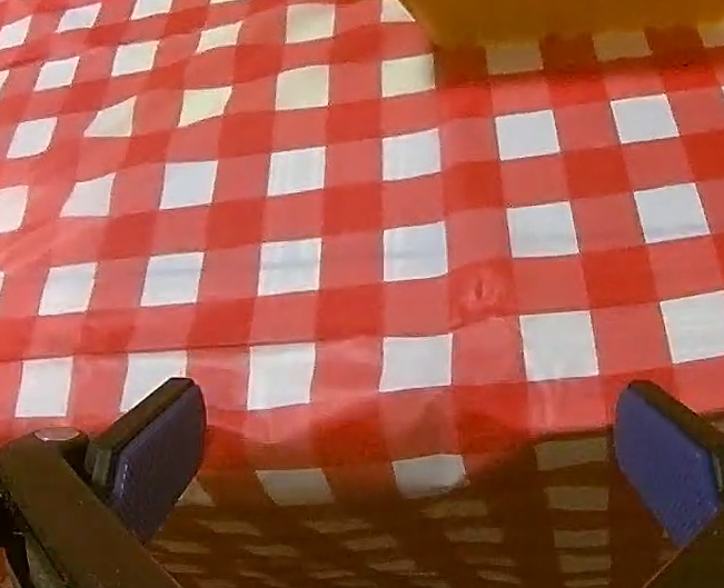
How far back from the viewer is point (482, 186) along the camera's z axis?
350 millimetres

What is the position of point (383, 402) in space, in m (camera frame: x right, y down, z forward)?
(0.008, 0.040, 0.305)

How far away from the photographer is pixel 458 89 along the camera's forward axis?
385 millimetres

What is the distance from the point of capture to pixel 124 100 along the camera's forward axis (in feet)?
1.43

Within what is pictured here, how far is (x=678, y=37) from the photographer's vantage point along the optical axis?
37.2 cm

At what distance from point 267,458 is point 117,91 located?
0.24 meters

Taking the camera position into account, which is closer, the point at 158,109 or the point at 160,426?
the point at 160,426

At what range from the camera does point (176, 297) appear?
1.160 feet

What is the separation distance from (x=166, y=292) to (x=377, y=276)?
0.09 metres

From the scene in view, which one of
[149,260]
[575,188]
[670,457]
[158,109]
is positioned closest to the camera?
[670,457]

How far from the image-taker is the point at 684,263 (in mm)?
305

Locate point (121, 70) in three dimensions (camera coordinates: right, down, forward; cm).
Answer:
(-14.0, -12.6, 45.3)

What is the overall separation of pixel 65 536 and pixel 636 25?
375mm

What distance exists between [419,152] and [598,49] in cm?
10.4

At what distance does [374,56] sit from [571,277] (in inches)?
6.69

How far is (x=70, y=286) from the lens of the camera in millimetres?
370

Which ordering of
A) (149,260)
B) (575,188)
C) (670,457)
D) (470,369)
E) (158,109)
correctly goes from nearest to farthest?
(670,457) → (470,369) → (575,188) → (149,260) → (158,109)

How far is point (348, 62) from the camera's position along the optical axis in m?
0.41

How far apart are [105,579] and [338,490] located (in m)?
0.26

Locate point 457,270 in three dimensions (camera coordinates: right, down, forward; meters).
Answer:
(0.038, -0.009, 0.329)

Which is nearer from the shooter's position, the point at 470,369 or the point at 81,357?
the point at 470,369

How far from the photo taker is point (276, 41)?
1.429 feet

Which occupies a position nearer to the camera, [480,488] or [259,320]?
[480,488]
